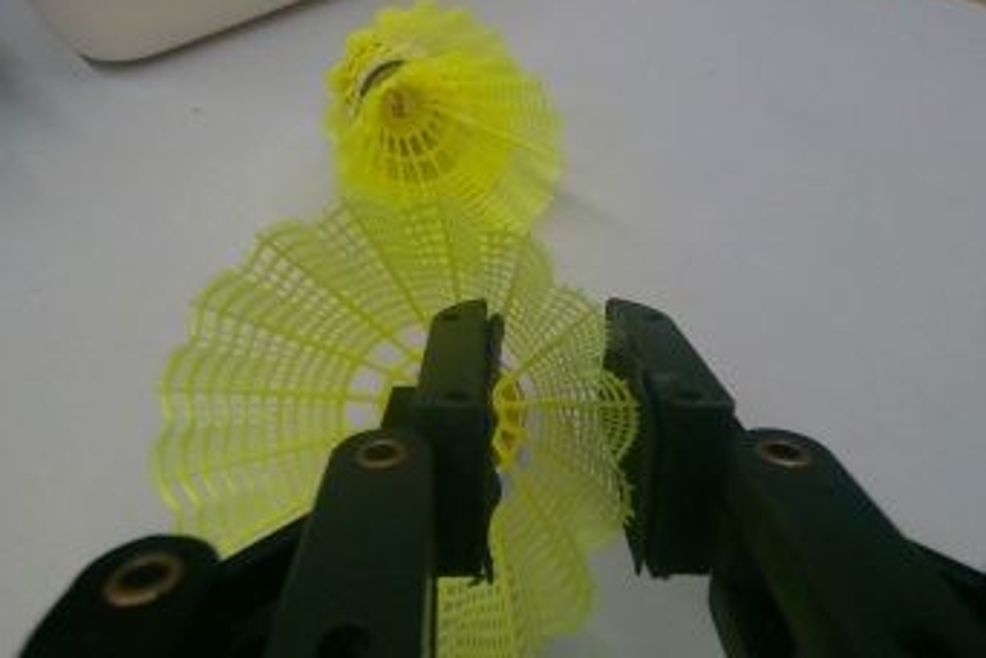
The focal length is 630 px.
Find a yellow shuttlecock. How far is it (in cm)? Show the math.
Position in the image: (442, 119)
Opposite edges: (331, 86), (557, 132)
Size in pixels = √((557 − 331)² + (132 − 86)²) = 231 px
Actual size ≈ 7.6 cm
Distance = focal length × actual size / size in pixels = 630 × 7.6 / 231 = 20.7 cm
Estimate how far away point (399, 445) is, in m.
0.071
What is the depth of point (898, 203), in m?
0.201
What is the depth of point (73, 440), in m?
0.161
